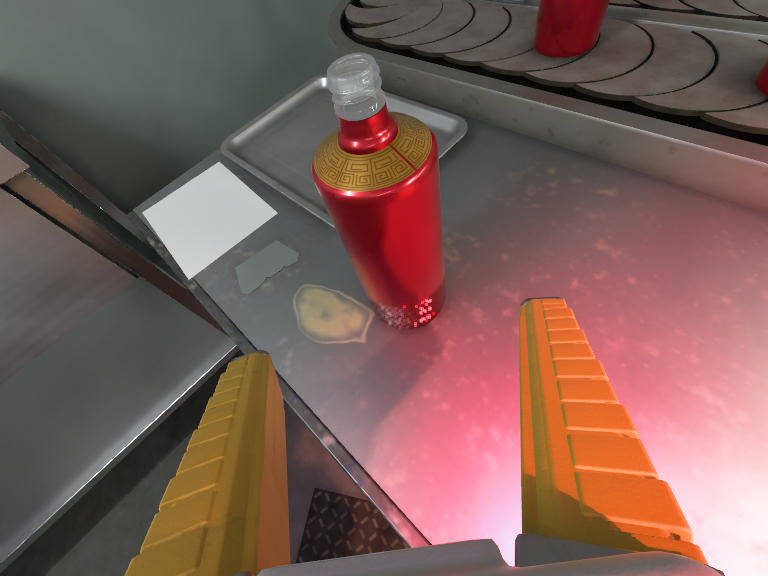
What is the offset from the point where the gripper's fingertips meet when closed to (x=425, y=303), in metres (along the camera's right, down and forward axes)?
(0.033, -0.017, 0.141)

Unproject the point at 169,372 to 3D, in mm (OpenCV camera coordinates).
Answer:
(-669, 264, 1033)

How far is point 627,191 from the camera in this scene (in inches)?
15.27

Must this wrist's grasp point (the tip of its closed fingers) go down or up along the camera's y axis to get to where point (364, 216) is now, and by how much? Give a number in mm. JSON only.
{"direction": "up", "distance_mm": 75}

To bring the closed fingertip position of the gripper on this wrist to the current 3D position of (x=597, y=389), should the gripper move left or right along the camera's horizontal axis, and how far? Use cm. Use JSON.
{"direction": "right", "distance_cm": 4.7}

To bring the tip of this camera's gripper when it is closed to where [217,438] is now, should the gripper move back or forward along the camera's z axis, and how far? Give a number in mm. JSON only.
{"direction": "back", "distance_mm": 68}

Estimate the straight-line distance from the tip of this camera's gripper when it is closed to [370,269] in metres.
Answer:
0.103

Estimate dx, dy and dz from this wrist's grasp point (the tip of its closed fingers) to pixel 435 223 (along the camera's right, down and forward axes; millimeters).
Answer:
(31, -77, 71)

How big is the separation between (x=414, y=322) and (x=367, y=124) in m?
0.198

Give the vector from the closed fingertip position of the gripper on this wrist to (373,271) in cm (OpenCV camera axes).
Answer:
(-1.4, -4.4, 9.1)

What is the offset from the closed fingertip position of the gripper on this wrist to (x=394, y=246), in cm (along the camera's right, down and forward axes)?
(0.1, -6.0, 6.2)

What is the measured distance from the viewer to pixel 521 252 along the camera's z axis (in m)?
0.372

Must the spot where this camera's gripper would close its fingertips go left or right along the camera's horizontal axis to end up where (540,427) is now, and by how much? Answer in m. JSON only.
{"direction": "right", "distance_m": 0.030}

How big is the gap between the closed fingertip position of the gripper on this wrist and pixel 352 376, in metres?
0.182

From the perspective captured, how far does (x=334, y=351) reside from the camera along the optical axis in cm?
35.1

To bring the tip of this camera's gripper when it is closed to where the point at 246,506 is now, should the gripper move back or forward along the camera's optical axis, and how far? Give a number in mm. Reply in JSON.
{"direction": "back", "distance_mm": 92}

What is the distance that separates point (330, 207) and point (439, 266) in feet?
0.373

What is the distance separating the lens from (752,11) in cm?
43.2

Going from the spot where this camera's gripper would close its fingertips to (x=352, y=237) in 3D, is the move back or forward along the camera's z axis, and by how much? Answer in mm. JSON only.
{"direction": "forward", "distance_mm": 62}

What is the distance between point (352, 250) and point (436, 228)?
64mm
